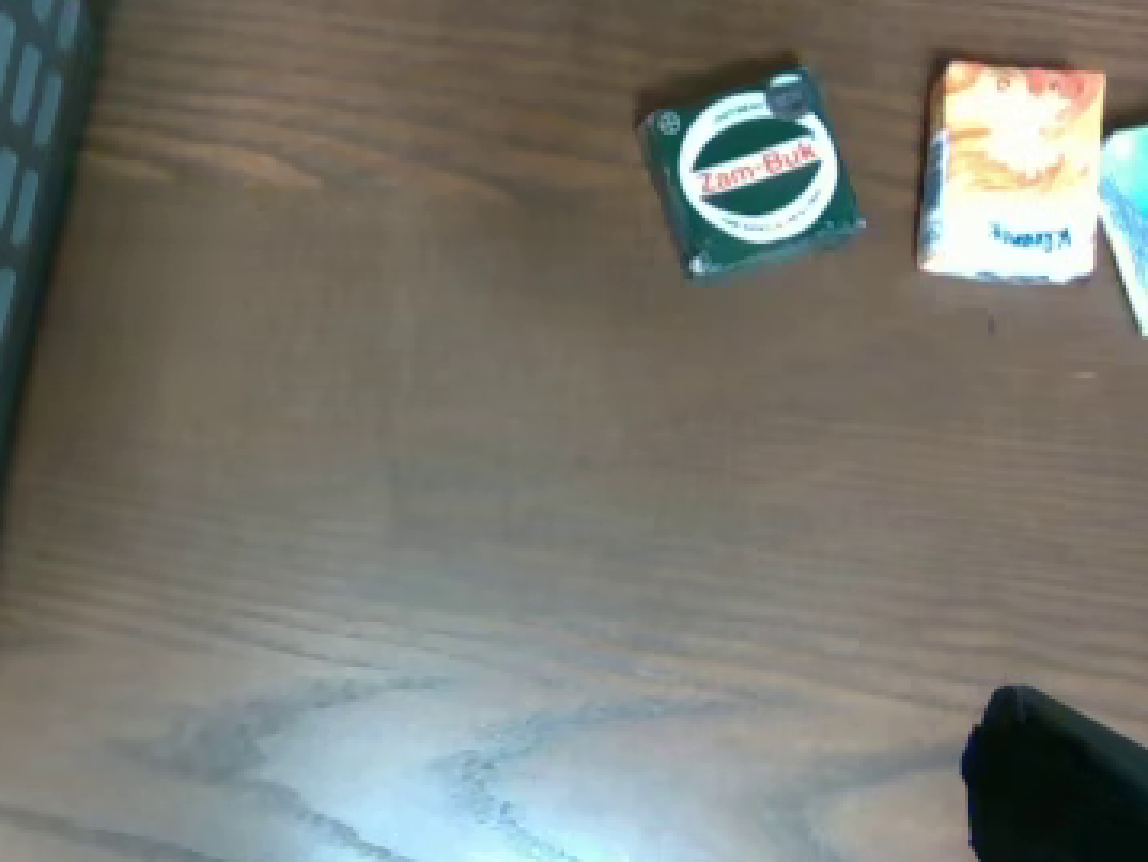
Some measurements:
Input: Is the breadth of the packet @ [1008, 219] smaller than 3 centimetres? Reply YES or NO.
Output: NO.
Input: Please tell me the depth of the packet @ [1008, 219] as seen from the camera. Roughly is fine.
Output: The camera is 36 centimetres from the packet @ [1008, 219].
